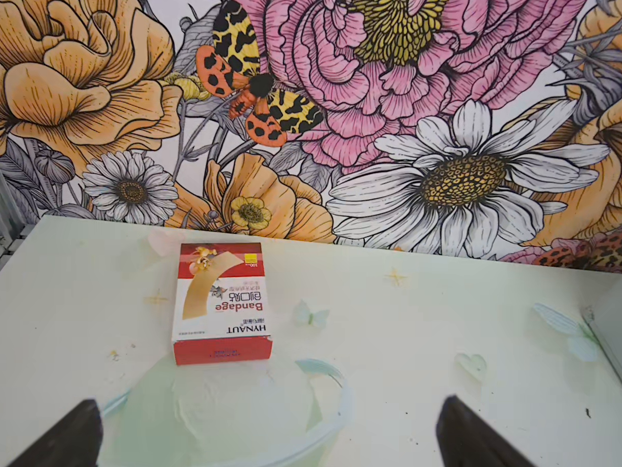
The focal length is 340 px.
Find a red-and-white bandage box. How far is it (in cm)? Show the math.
Location: (223, 302)
Opposite edges: (216, 243), (223, 362)
Span in the image = sqrt((223 - 216)^2 + (362 - 243)^2) = 119 px
Real span ≈ 13.7 cm
Distance = focal length * real span / span in the image = 340 * 13.7 / 119 = 39.1 cm
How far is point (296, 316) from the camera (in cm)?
43.7
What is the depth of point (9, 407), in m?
0.32
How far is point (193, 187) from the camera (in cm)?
47.9
